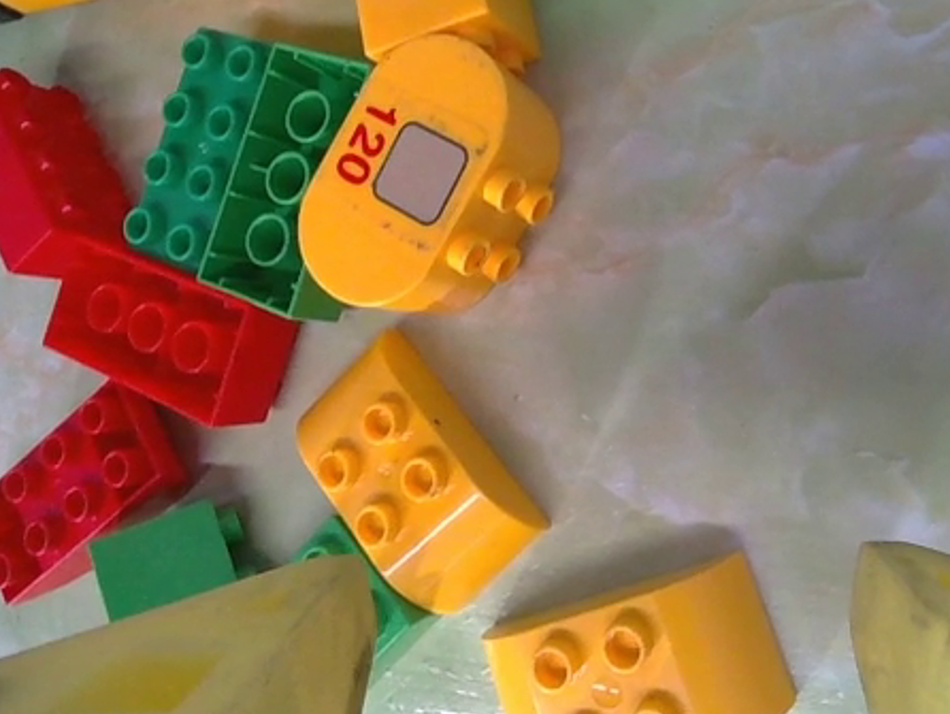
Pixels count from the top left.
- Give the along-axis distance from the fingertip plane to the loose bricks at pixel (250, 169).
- about 13.3 centimetres
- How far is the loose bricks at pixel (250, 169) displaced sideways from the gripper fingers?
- left: 9.0 centimetres
